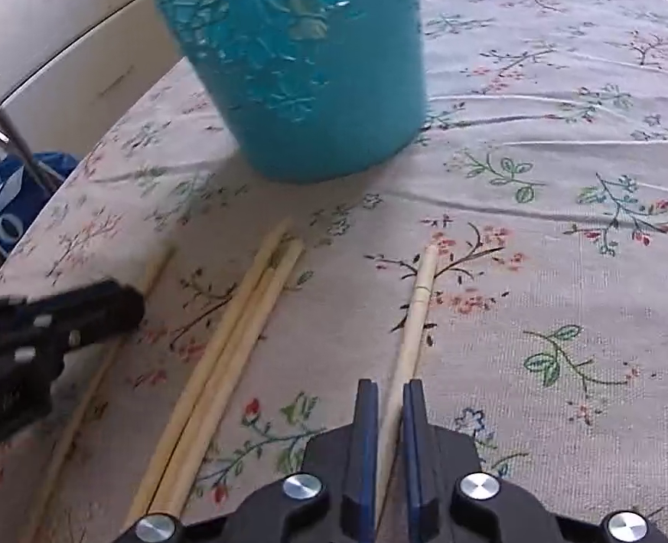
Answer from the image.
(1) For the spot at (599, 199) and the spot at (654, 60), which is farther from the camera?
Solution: the spot at (654, 60)
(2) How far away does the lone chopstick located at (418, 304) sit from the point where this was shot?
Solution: roughly 6.0 inches
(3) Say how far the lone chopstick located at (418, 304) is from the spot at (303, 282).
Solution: roughly 1.8 inches
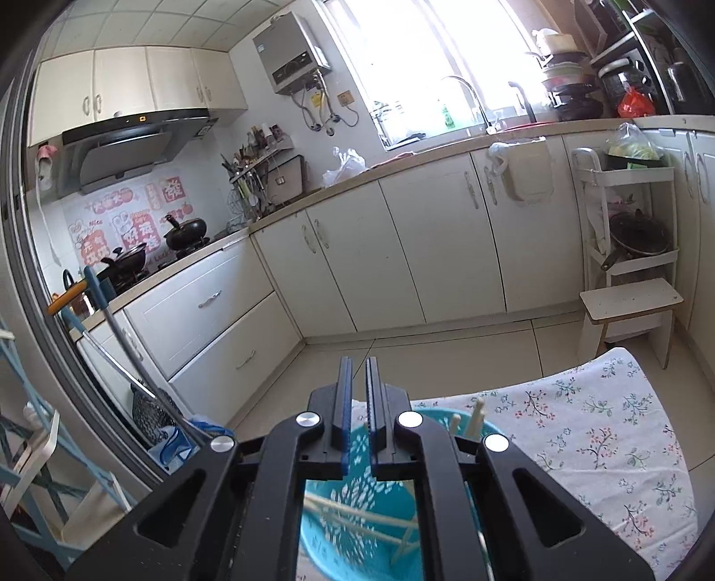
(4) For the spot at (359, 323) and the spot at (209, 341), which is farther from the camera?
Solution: the spot at (359, 323)
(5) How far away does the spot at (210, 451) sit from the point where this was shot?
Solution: roughly 2.5 inches
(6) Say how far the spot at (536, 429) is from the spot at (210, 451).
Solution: roughly 13.3 inches
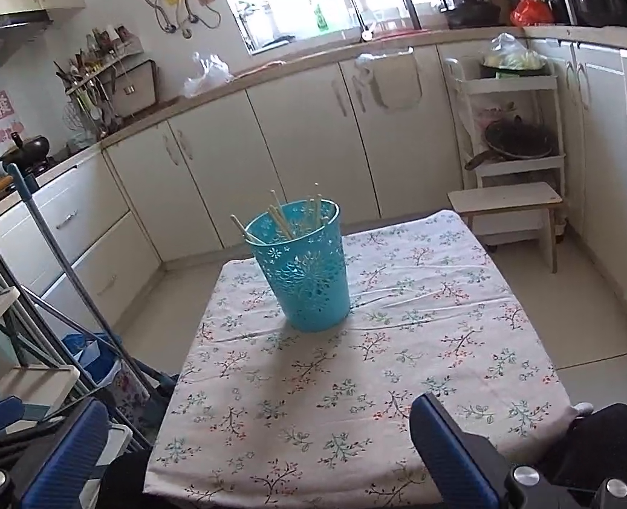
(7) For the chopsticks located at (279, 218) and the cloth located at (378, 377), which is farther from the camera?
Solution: the chopsticks
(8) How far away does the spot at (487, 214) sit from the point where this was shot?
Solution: roughly 45.7 inches
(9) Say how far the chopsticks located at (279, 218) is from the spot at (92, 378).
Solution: roughly 27.6 inches
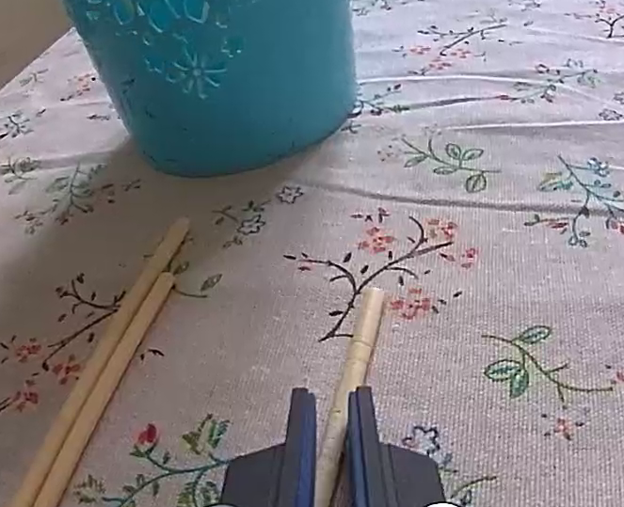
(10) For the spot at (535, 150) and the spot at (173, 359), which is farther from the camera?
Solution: the spot at (535, 150)
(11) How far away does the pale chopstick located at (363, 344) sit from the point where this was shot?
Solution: roughly 5.8 inches
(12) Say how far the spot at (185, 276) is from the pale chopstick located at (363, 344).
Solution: roughly 2.6 inches
